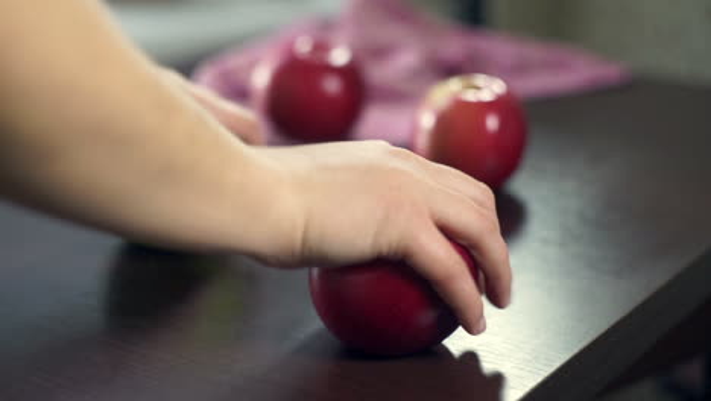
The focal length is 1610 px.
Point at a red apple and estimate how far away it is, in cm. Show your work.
Location: (383, 307)
Endpoints: (312, 296), (456, 319)
Apparent span = √((456 − 312)² + (319 − 296)²) = 146 px
Actual span ≈ 6.8 cm
Distance = focal length × actual span ÷ apparent span = 1610 × 6.8 ÷ 146 = 75.0 cm
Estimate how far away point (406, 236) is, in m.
0.715
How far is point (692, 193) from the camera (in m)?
1.049
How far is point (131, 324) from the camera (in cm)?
80.7
